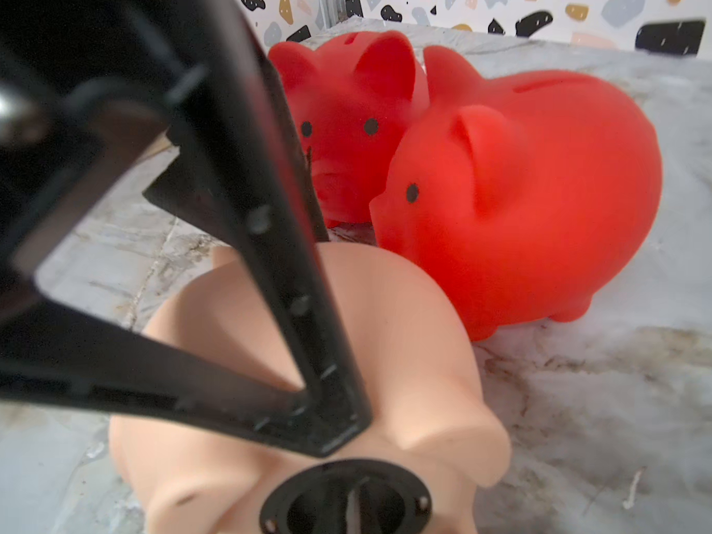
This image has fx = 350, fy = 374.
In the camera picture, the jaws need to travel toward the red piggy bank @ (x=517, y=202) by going up.
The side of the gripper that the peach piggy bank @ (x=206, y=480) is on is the left.
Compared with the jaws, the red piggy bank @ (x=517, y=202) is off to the right.
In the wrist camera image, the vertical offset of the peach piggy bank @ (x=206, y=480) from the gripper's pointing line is 1.1 in up.
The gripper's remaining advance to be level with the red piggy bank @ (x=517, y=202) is 2.3 in.
